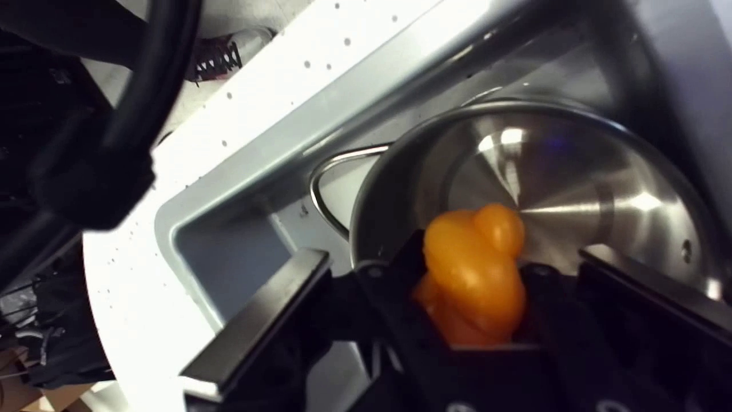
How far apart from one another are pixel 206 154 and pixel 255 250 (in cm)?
9.2

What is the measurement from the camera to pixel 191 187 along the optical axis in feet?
0.698

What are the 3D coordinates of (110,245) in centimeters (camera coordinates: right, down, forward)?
(-16.6, 2.5, 27.3)

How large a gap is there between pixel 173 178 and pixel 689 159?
0.217 metres

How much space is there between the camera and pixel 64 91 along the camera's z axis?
1.021 m

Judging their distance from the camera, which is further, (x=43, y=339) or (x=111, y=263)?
(x=43, y=339)

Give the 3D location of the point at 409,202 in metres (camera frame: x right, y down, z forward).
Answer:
(0.021, -0.002, 0.197)

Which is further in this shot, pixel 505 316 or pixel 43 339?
pixel 43 339

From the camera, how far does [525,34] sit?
176 mm

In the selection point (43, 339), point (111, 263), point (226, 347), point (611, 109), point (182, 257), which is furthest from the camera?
point (43, 339)

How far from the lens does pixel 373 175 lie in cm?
16.8

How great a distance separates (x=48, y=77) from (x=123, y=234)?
3.335 feet

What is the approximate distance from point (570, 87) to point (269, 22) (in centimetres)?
74.1

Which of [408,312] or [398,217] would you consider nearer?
[408,312]

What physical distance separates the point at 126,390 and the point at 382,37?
0.352 meters

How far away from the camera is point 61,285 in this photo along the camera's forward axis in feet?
2.902

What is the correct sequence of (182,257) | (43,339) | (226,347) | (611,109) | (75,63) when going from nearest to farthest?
(226,347) < (611,109) < (182,257) < (43,339) < (75,63)

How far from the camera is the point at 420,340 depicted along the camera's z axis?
0.291 feet

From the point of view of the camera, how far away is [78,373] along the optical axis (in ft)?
2.861

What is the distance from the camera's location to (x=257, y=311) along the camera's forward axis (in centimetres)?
10.8

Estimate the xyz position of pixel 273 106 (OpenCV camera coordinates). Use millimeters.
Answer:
(-38, -41, 172)

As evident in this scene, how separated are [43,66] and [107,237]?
1017 millimetres

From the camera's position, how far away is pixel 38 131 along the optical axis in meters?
0.947
